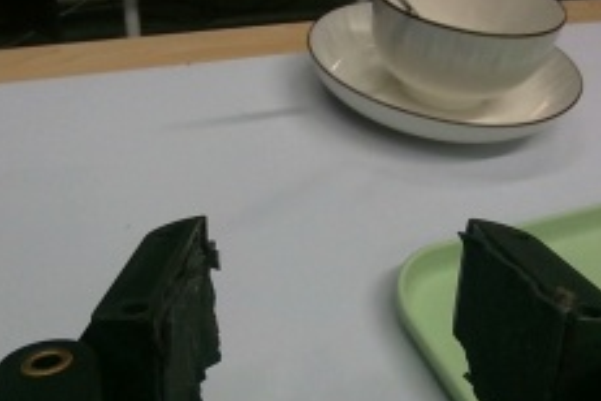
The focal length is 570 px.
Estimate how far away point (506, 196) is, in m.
0.320
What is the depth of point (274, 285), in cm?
25.8
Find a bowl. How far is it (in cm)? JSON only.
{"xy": [461, 50], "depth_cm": 31.1}
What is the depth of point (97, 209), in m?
0.286
